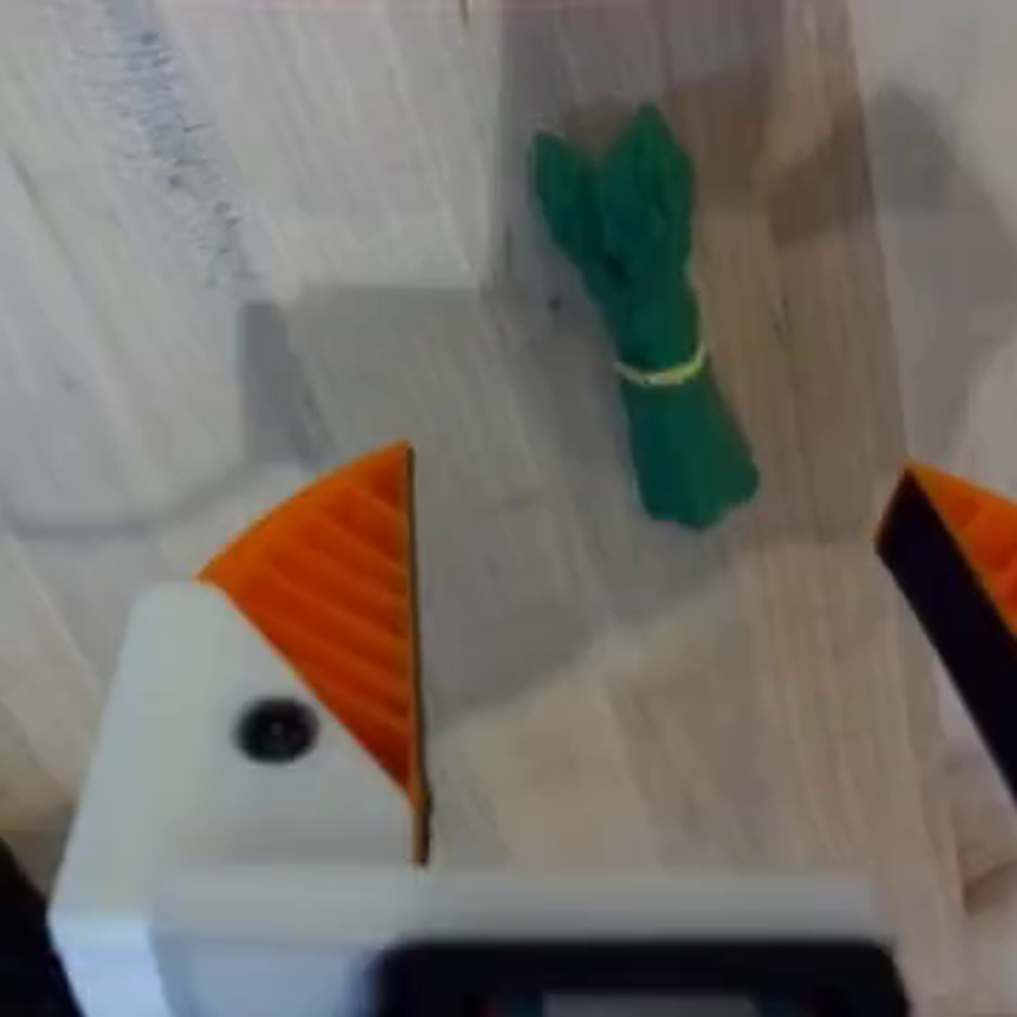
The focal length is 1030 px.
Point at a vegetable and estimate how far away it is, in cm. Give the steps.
Pixel: (645, 351)
Opposite edges: (603, 147), (714, 521)
Span in pixels = √((714 − 603)² + (521 − 147)²) = 390 px
Physical span ≈ 9.5 cm
Distance from the camera = focal length × physical span ÷ span in pixels = 1030 × 9.5 ÷ 390 = 25.1 cm
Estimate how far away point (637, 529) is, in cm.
27.2
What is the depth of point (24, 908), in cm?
31.5
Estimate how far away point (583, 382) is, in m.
0.26
